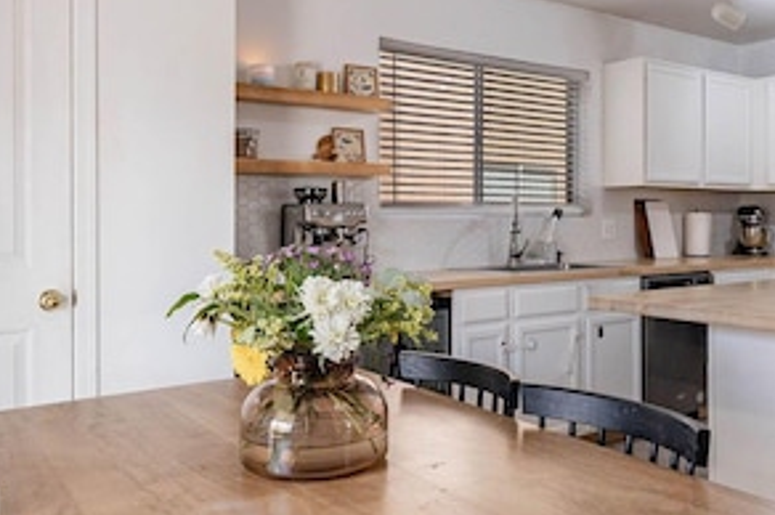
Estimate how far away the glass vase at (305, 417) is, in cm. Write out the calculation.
Edges: (239, 420), (389, 420)
Real size ≈ 24.6 cm
Size in pixels = 389 − 239 = 150 px
Focal length ≈ 780 px
Depth = focal length × real size ÷ size in pixels = 780 × 24.6 ÷ 150 = 127.9 cm
